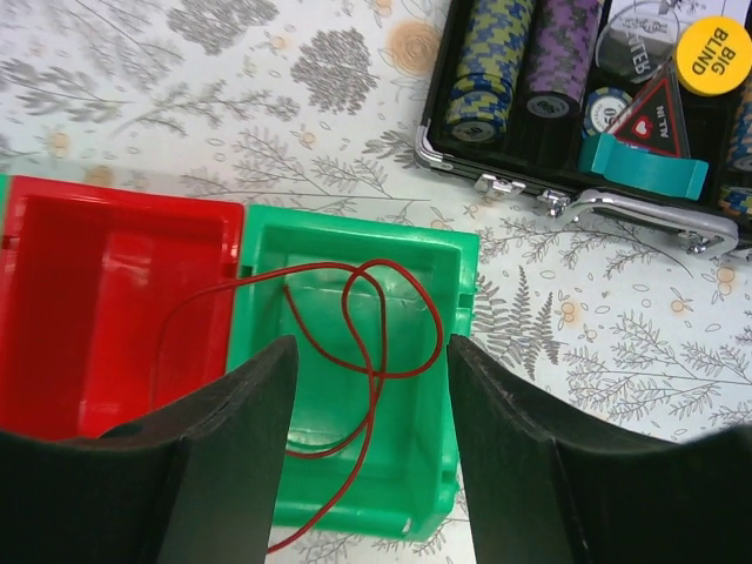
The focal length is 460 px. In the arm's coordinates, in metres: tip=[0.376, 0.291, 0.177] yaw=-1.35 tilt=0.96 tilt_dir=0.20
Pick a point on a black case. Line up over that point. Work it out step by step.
Black case: at (531, 163)
Going straight down, the gripper lands at: (369, 336)
Error right in the image: about 0.100 m
Error up in the image: about 0.106 m
Image right, in the arm's axes = (cos(yaw), sin(yaw)) = (cos(-1.35), sin(-1.35)) = (0.219, -0.976)
Image up, in the arm's axes = (-sin(yaw), cos(yaw)) = (0.976, 0.219)
Move = error right * image right + error up * image up = 0.100 * (0.219, -0.976) + 0.106 * (0.976, 0.219) = (0.125, -0.074) m
Goal = tip + move = (0.376, 0.291) + (0.125, -0.074) = (0.501, 0.217) m
Length of the move = sqrt(0.125^2 + (-0.074)^2) = 0.145 m
Lined up to begin with (within 0.02 m)? 0.145 >= 0.02, so no
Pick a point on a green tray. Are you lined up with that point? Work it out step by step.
Green tray: at (401, 496)
Going straight down, the gripper lands at: (369, 336)
Error right in the image: about 0.020 m
Error up in the image: about -0.096 m
Image right, in the arm's axes = (cos(yaw), sin(yaw)) = (cos(-1.35), sin(-1.35)) = (0.219, -0.976)
Image up, in the arm's axes = (-sin(yaw), cos(yaw)) = (0.976, 0.219)
Move = error right * image right + error up * image up = 0.020 * (0.219, -0.976) + (-0.096) * (0.976, 0.219) = (-0.089, -0.041) m
Goal = tip + move = (0.376, 0.291) + (-0.089, -0.041) = (0.287, 0.250) m
Length of the move = sqrt((-0.089)^2 + (-0.041)^2) = 0.098 m
Lined up (within 0.02 m)? 0.098 >= 0.02, so no
